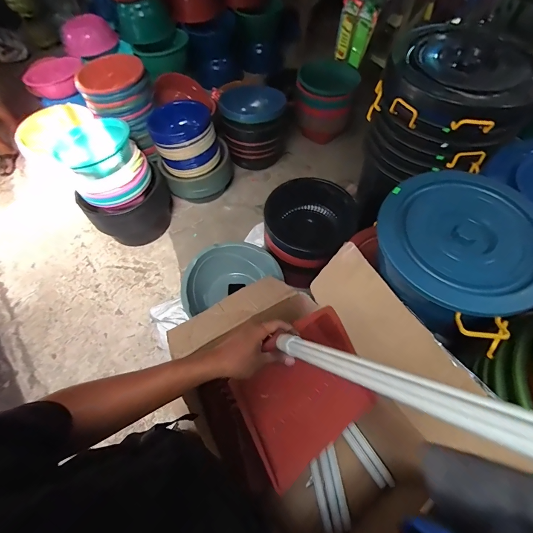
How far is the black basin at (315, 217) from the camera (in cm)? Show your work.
Edges: (263, 223), (357, 223)
Physical span ~ 41.5 cm
Apparent span = 357 - 263 = 94 px
Focal length ~ 310 px
Depth = focal length * physical span / apparent span = 310 * 41.5 / 94 = 136.9 cm
